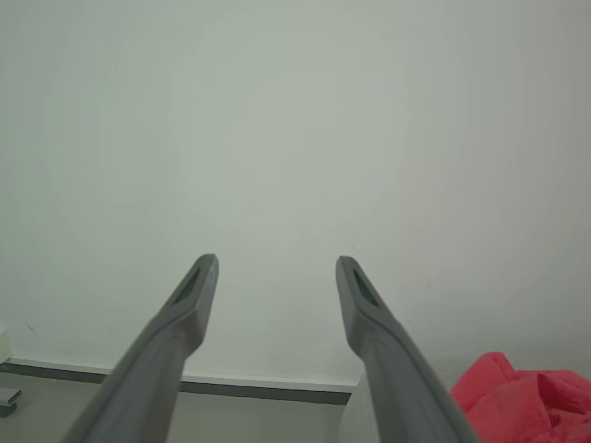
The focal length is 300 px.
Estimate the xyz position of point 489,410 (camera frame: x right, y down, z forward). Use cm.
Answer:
(17.7, 17.3, 27.4)

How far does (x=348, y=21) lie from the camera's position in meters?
0.478

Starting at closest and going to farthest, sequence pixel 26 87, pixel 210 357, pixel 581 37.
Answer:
pixel 581 37 → pixel 26 87 → pixel 210 357

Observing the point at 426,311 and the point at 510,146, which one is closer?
the point at 510,146

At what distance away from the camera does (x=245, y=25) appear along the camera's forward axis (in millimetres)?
487

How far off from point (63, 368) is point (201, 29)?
0.892m

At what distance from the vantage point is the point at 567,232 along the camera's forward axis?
56.1 cm

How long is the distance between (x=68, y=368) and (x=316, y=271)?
718mm

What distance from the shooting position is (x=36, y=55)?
0.516 metres

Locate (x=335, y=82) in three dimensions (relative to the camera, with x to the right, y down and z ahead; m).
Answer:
(0.067, -0.236, 0.510)

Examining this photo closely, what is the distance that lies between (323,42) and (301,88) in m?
0.078

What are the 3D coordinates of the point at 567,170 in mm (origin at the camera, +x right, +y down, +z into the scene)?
(473, -89, 526)

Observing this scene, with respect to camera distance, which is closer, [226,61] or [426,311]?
[226,61]

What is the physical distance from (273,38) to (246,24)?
5.0 cm

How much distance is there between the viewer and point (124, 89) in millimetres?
533

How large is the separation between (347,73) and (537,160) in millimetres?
363

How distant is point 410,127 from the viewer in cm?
52.6

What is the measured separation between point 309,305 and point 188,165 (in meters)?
0.383

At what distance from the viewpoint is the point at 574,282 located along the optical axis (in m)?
0.593

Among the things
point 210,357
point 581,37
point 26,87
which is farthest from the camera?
point 210,357

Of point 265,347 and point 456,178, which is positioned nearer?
point 456,178

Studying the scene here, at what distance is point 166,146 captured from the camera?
0.563 meters

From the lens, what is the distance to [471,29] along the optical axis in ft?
1.547
